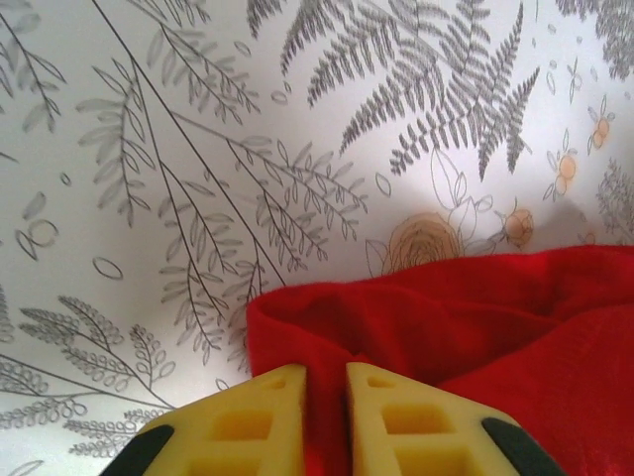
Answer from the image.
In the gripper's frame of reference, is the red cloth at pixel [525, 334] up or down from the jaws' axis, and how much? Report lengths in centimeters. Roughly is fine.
2 centimeters down.
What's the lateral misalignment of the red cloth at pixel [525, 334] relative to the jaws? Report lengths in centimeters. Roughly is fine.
7 centimeters right.
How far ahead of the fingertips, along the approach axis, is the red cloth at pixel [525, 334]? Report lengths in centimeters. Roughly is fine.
~4 centimeters.
